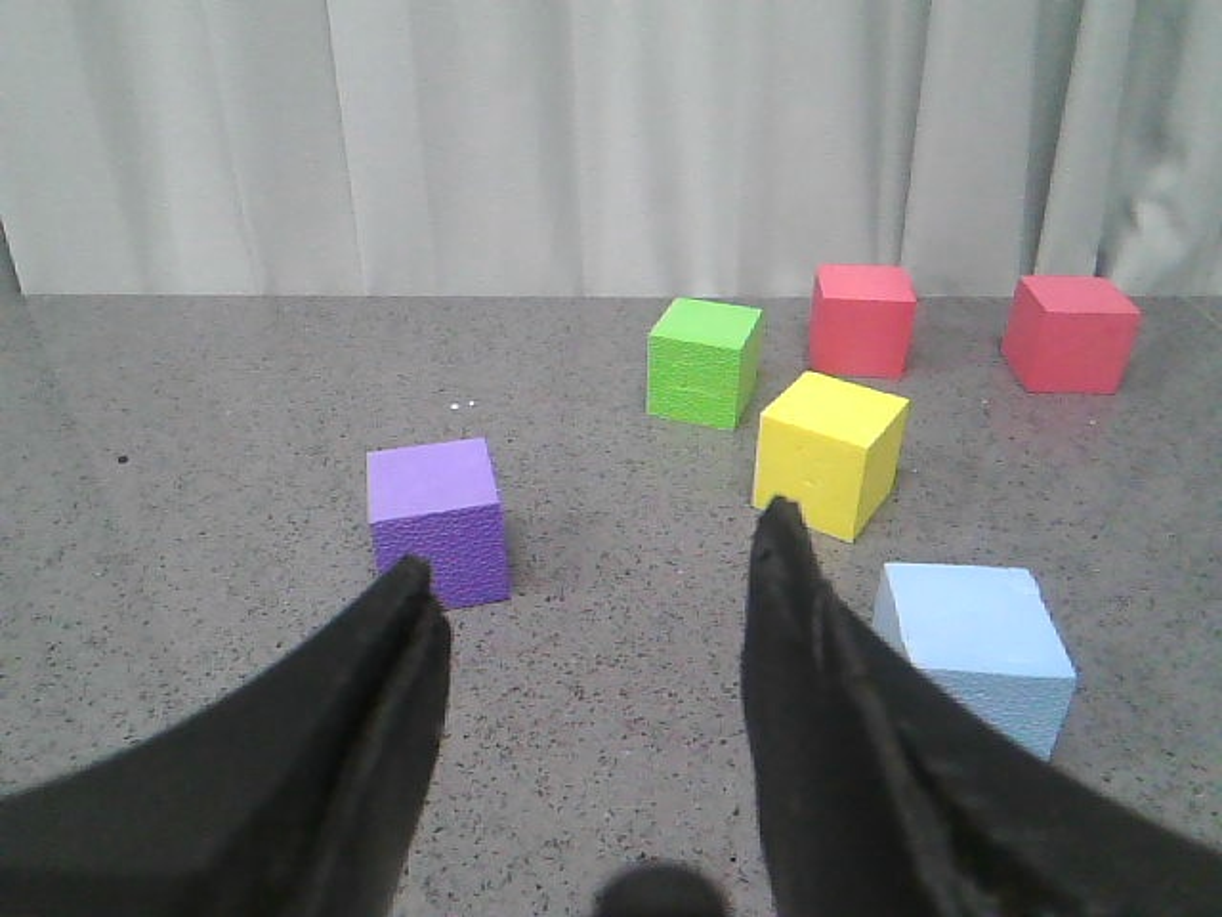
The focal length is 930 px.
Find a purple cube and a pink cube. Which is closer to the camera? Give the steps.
Purple cube: at (434, 501), depth ≈ 43.8 cm
Pink cube: at (1072, 333), depth ≈ 61.8 cm
Compare the depths: 43.8 < 61.8
Closer to the camera: purple cube
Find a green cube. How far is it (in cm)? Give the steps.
Position in the image: (707, 342)
Edge pixels: (693, 422), (710, 303)
Span in pixels = √((710 - 693)² + (422 - 303)²) = 120 px
Physical span ≈ 8.0 cm
Distance = focal length · physical span / span in pixels = 930 · 8.0 / 120 = 62.0 cm
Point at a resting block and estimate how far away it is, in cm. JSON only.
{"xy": [974, 625], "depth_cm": 36.8}
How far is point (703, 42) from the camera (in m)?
0.683
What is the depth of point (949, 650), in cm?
35.8
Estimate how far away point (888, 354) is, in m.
0.647
